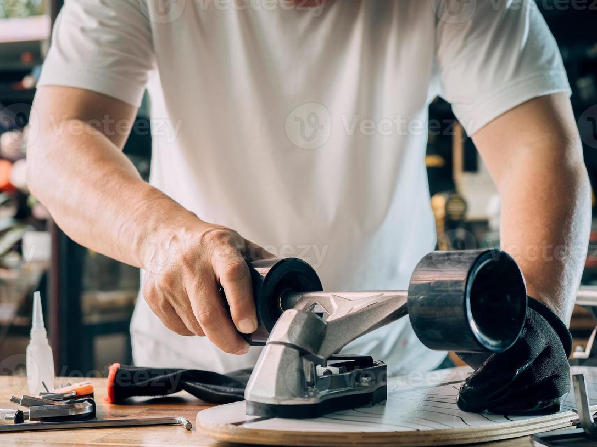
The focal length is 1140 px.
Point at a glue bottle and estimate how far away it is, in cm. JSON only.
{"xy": [39, 354], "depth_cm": 106.9}
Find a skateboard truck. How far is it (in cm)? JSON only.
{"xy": [342, 317], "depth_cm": 85.6}
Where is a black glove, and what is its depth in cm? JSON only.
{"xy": [176, 383], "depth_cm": 102.0}
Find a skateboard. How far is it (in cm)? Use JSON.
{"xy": [443, 417], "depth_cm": 86.9}
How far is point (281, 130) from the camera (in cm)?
124.6
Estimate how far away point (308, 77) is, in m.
1.252
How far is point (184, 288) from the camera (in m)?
0.918
